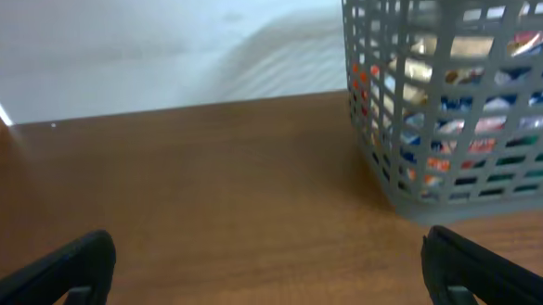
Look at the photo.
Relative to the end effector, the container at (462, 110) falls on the right.
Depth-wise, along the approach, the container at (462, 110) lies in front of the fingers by 16 centimeters.
